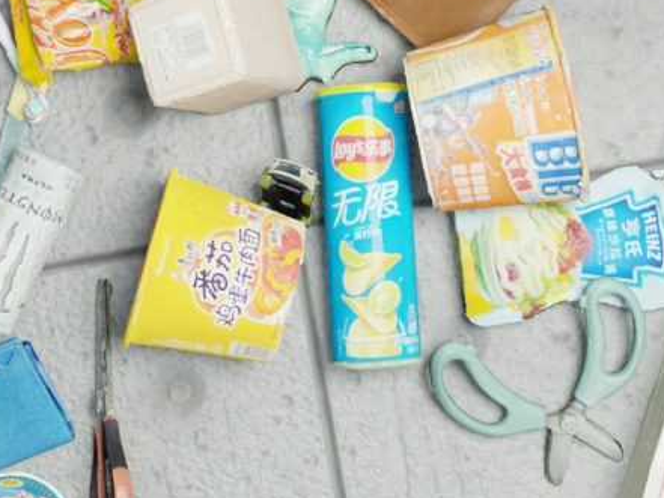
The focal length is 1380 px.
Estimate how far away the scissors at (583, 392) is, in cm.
104.6
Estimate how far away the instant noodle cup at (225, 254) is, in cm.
102.0
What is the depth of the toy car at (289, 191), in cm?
103.8
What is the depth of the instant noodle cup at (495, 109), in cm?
101.1
